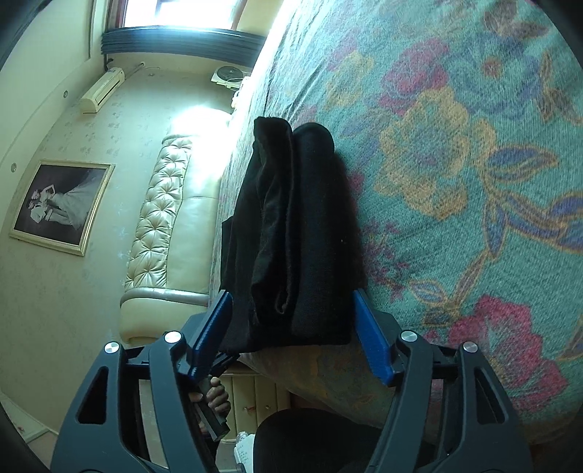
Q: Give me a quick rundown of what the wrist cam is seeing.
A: It's a bedroom seen at a steep tilt, with a dark piece of cloth lying on a bed under a floral cover and black gripper fingers reaching toward it. Behind the bed there's a pale tufted headboard, a framed picture on the wall and a bright window with a dark curtain or shade. Part of another black gripper or arm shows near the bottom left.
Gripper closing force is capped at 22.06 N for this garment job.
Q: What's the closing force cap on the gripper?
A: The gripper's closing force is capped at 22.06 N.
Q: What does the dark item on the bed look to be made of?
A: Soft fabric
Q: Tell me the distance from the viewpoint to the spot at pixel (316, 74).
A: 23.0cm
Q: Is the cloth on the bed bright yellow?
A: No, it's black or very dark grey.
Q: What's the distance from my viewpoint to the tufted headboard @ (160, 218)?
A: 129.5cm
